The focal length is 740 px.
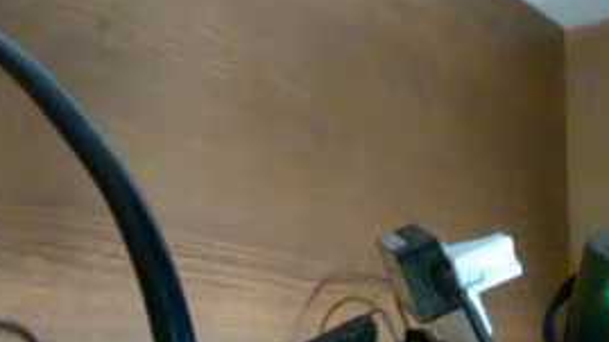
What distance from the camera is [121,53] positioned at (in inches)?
20.96

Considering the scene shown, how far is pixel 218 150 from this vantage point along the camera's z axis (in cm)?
59.6

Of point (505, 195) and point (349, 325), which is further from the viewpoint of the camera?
point (505, 195)

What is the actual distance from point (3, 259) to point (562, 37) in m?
0.931

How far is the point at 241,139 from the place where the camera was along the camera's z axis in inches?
24.33

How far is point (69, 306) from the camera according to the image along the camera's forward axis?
0.474 meters

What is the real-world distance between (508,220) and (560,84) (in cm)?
26.8

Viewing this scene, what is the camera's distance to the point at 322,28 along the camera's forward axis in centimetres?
71.8

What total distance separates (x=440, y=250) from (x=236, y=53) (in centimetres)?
31.5

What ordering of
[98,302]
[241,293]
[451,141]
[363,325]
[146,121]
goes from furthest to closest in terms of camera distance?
1. [451,141]
2. [241,293]
3. [146,121]
4. [98,302]
5. [363,325]

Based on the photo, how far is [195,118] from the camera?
58.2cm

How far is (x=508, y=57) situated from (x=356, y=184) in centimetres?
38.0

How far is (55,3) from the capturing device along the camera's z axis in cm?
49.5

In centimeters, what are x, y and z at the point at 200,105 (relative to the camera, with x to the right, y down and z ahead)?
(-8.4, -5.2, 58.6)

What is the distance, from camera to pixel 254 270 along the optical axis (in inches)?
24.11

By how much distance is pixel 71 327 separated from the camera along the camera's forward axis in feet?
1.555

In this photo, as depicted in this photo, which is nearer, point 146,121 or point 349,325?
point 349,325

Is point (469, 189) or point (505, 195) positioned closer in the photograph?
point (469, 189)

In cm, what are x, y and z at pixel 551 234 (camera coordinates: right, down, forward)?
(33.0, 8.8, 104.9)

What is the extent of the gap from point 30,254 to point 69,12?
0.561 feet

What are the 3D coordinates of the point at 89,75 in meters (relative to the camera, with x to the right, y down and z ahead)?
(-0.152, -0.067, 0.509)

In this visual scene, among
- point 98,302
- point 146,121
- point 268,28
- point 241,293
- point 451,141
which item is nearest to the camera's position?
point 98,302

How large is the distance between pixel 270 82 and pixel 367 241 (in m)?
0.191
